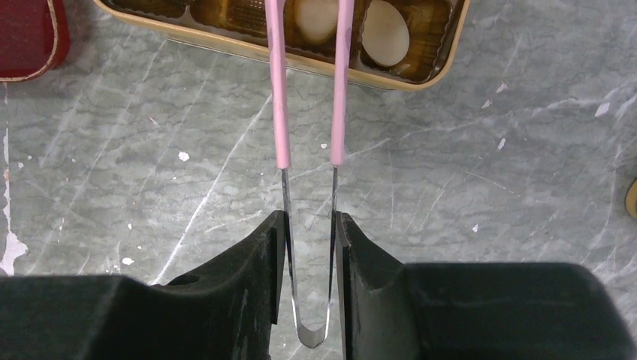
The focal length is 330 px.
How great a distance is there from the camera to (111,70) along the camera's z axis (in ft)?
0.69

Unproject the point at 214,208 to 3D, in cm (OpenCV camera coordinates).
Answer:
(-8.0, 2.2, 23.8)

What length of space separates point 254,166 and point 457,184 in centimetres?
15.0

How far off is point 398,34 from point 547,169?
159 mm

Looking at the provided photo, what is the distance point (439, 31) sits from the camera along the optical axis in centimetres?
17.1

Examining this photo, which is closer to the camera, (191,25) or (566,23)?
(191,25)

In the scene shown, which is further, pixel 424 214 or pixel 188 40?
pixel 424 214

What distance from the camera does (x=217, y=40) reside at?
159mm

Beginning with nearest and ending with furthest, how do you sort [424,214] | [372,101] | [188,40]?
[188,40]
[372,101]
[424,214]

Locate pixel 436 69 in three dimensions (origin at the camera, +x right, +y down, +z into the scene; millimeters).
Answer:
(59, -58, 171)

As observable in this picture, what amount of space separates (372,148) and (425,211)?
0.06 metres

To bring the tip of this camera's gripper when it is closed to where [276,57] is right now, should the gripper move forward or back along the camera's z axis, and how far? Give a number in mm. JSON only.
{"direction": "back", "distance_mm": 19}

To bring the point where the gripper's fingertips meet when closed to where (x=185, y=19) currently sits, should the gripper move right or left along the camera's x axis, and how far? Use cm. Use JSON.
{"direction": "left", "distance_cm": 6.2}

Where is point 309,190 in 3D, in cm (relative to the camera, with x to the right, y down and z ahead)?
(-1.1, 0.8, 23.7)

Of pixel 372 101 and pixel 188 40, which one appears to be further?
pixel 372 101

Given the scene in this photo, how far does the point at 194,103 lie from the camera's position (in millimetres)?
218

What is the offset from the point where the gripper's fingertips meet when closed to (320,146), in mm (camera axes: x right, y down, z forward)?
(3, -41, 80)

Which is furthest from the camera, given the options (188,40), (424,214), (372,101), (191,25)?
(424,214)

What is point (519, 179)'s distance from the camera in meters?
0.24

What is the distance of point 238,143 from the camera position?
0.23 meters

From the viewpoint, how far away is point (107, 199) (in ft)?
0.76

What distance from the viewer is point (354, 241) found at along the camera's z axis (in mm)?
103

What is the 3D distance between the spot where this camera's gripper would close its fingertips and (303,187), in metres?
0.09

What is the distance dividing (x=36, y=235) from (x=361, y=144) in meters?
0.25

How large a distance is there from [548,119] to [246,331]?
0.25 meters

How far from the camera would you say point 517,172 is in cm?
24.2

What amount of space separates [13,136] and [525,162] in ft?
1.18
